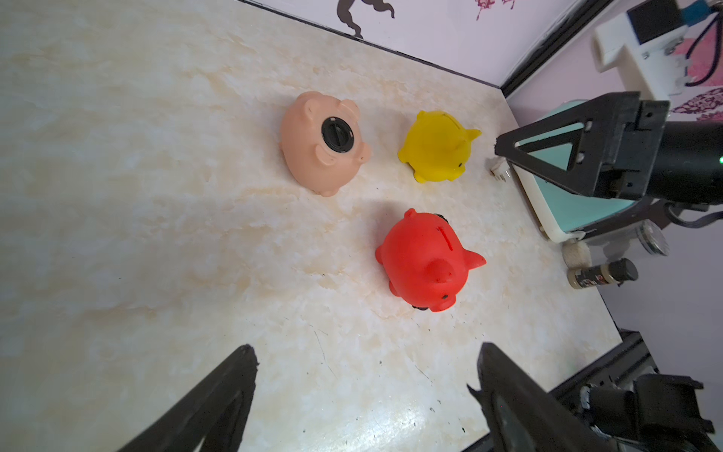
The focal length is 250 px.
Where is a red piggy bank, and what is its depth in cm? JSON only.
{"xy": [423, 256], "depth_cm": 29.5}
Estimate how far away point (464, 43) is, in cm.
70.3
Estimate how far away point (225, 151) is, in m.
0.334
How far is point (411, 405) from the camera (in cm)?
31.7
